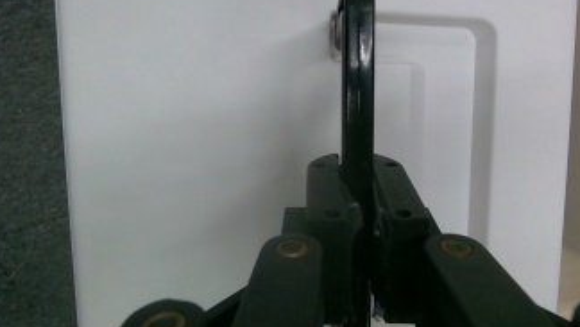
distance from camera to the spot at pixel (480, 265) (cm): 6.7
viewer distance to the spot at pixel (367, 88) (cm): 8.8
the spot at pixel (523, 77) ↔ the spot at pixel (480, 265) distance (cm): 14.0
the spot at pixel (217, 159)-the spot at pixel (392, 301) closer to camera: spot at pixel (392, 301)
the spot at pixel (523, 77) observed depth (cm): 17.1
camera-to-spot at pixel (74, 31) distance (cm): 15.5
camera range to the spot at pixel (93, 243) (cm): 16.8
